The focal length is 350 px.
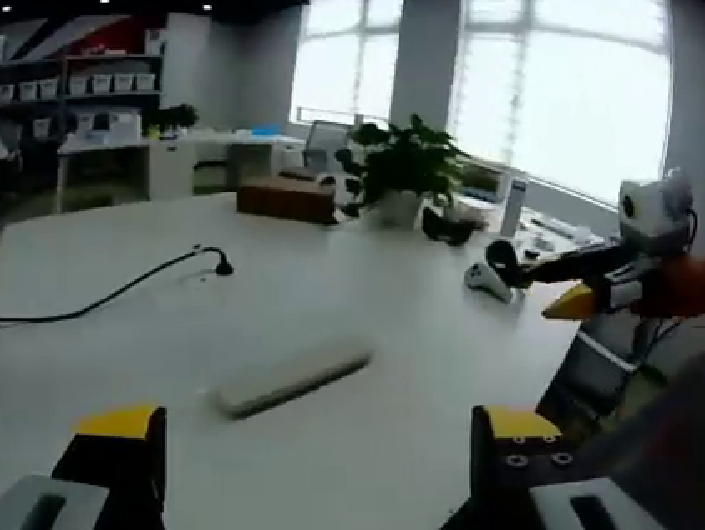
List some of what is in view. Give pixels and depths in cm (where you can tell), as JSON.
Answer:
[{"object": "brown box", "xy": [286, 198], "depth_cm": 104.7}, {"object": "black cable", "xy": [92, 308]}, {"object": "long pale case", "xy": [291, 378], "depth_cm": 44.2}, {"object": "large white table", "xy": [313, 514], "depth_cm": 28.1}, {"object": "potted plant", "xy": [405, 166], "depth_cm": 108.8}]

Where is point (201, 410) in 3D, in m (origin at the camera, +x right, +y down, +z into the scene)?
(-0.180, 0.178, 0.374)

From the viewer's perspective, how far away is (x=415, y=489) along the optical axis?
0.321m

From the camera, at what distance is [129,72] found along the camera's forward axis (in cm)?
406.2

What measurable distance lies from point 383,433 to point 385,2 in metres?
4.021

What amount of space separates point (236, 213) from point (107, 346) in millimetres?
694

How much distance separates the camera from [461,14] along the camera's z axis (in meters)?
2.368

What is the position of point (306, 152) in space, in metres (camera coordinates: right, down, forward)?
(-0.458, -1.125, 3.418)

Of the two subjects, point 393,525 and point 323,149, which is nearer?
point 393,525

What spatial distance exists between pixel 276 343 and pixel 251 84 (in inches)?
223.16

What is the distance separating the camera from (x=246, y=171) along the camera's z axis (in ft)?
12.445

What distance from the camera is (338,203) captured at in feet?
3.615

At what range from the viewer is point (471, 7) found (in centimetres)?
234.9

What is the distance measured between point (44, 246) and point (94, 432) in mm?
904

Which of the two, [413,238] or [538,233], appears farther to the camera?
[538,233]

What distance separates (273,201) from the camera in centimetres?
105.3

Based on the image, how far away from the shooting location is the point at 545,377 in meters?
0.517

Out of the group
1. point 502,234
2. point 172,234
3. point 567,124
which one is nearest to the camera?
point 172,234
